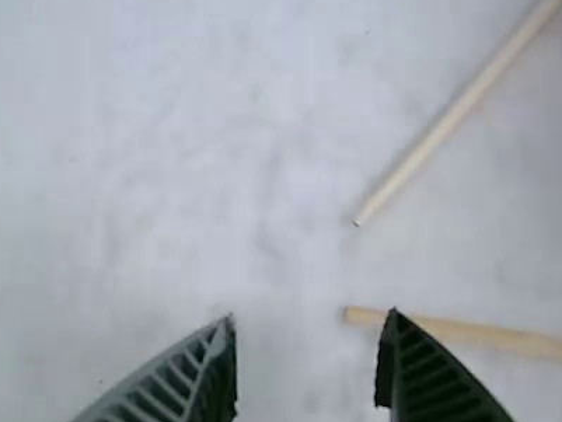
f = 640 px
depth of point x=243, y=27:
18.8 cm
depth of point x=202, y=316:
16.3 cm
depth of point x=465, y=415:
9.7 cm
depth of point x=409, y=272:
15.8 cm
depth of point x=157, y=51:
19.1 cm
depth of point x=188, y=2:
19.5 cm
